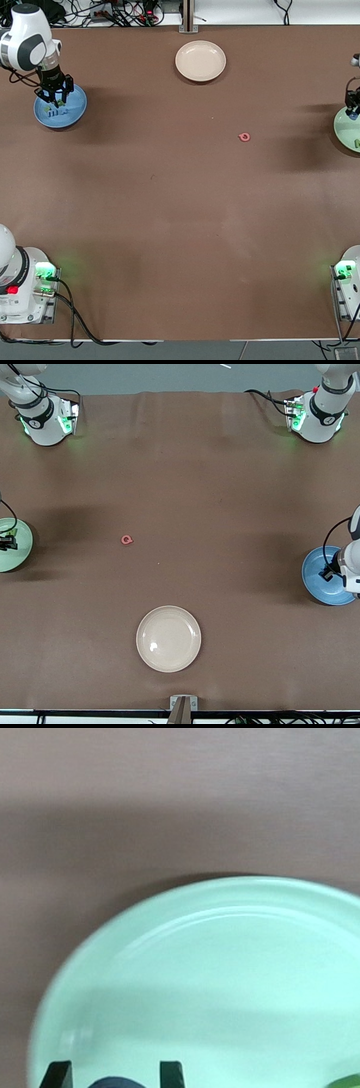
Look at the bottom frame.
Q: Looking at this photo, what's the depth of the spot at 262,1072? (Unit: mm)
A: 228 millimeters
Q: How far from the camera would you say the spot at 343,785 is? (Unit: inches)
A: 7.8 inches
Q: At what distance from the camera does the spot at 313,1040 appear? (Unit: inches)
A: 8.8 inches
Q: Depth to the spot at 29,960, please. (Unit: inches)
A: 8.7 inches
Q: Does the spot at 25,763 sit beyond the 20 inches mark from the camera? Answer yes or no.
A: no
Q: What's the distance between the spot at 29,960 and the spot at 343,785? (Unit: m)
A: 0.163 meters
